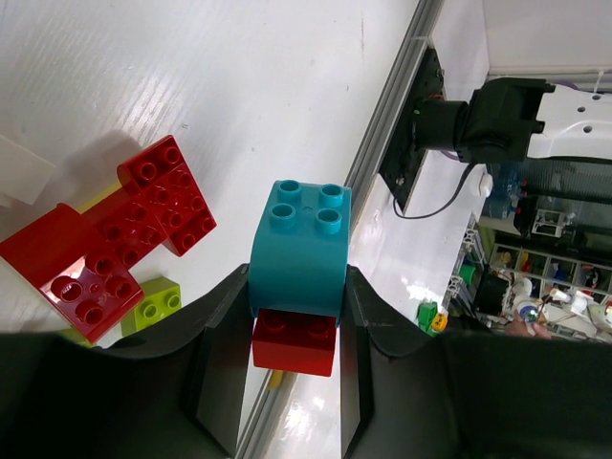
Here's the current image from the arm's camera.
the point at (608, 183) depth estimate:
390.0 cm
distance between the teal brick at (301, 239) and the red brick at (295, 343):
4.1 cm
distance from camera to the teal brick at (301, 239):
12.6 cm
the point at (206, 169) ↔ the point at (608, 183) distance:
490.3 cm
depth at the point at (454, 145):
45.5 cm
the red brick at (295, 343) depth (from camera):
13.8 cm
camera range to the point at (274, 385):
38.4 cm
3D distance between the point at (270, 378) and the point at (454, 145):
34.2 cm
